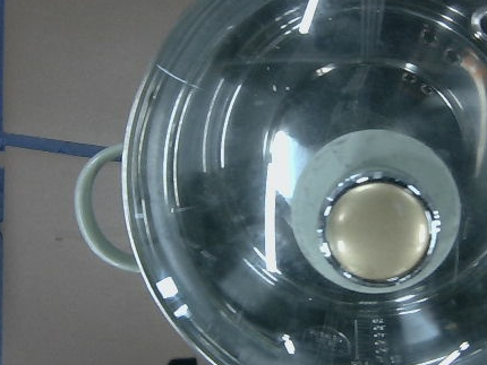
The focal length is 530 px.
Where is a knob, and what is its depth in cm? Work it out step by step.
Position in the image: (376, 235)
Endpoints: (325, 232), (430, 232)
Apparent span = 430 - 325 = 105 px
True span: about 3.8 cm
Distance = focal length * true span / apparent span = 530 * 3.8 / 105 = 19.2 cm
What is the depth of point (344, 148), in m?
0.210
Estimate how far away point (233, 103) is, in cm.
27.7
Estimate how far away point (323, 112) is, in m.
0.295
